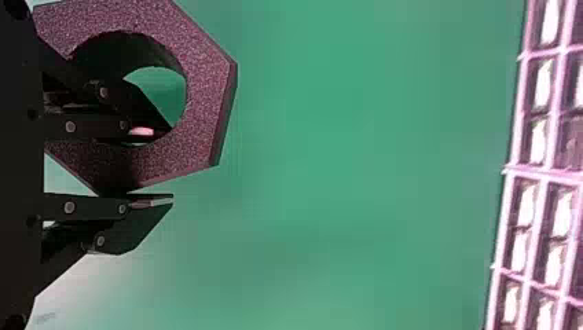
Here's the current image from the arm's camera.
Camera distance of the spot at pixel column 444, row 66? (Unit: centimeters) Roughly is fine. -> around 37 cm
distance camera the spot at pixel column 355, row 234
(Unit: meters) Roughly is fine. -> around 0.35 m
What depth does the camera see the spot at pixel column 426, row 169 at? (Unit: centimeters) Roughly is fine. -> around 38 cm
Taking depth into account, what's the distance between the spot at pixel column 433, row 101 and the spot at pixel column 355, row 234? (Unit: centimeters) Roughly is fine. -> around 19 cm
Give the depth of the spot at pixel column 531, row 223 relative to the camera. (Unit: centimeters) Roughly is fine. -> around 43 cm
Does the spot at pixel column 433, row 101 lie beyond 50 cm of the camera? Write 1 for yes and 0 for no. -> 0
